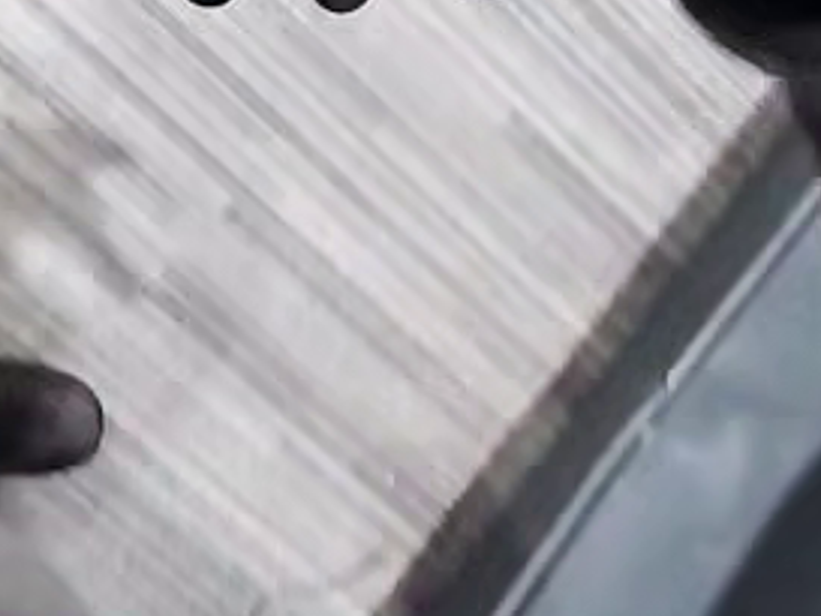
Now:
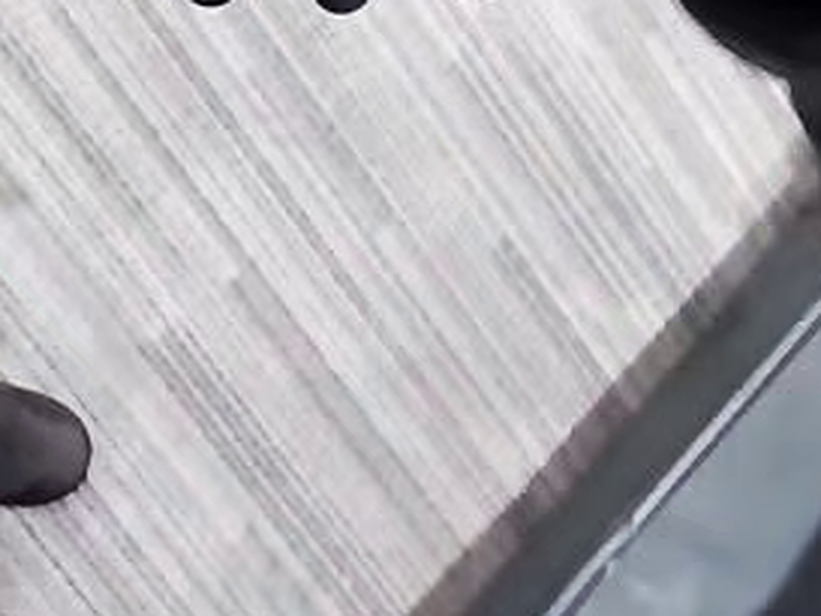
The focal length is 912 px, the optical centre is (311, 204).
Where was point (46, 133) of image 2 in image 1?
[6, 94]
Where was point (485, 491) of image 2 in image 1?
[524, 369]
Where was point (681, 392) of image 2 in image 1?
[719, 237]
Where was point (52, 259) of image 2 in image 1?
[37, 218]
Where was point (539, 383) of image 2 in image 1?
[572, 254]
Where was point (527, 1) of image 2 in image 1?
out of view
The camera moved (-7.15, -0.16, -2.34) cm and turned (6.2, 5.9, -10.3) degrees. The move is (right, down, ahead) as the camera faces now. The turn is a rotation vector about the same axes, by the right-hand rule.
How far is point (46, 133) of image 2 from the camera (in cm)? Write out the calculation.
Same point in image 1: (6, 94)
Lens distortion: small
Without the rotation = (6, 94) rotated by (-6.2, -5.9, 10.3) degrees = (-81, 128)
Parallax in x = -81 - 46 = -127 px
Pixels from centre = -81 - 311 = -392 px
Depth = (focal length * move right - pixels from centre * move ahead) / parallax = (912 * (-7.15) - (-392) * (-2.34)) / (-127) = (-6520.8 - 917.28) / (-127) = -7438.08 / (-127) = 58.6 cm
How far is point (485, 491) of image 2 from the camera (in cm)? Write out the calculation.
Same point in image 1: (524, 369)
Lens distortion: small
Without the rotation = (524, 369) rotated by (-6.2, -5.9, 10.3) degrees = (390, 497)
Parallax in x = 390 - 485 = -95 px
Pixels from centre = 390 - 311 = 79 px
Depth = (focal length * move right - pixels from centre * move ahead) / parallax = (912 * (-7.15) - 79 * (-2.34)) / (-95) = (-6520.8 - (-184.86)) / (-95) = -6335.94 / (-95) = 66.7 cm
